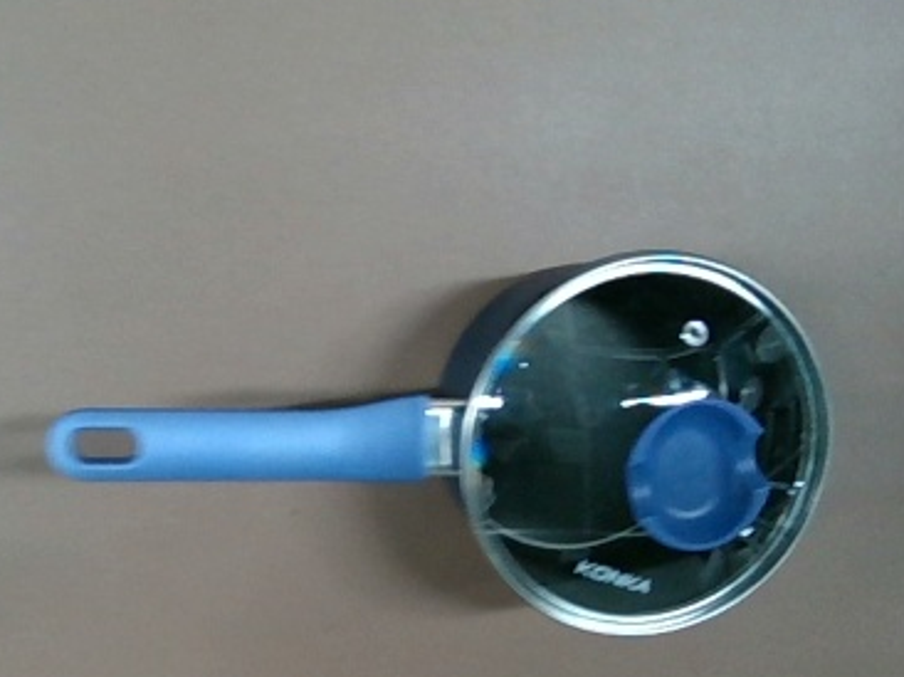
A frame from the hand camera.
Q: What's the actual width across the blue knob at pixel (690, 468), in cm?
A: It measures about 5.7 cm.
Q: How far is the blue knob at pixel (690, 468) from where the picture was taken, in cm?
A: Maybe 38.2 cm.
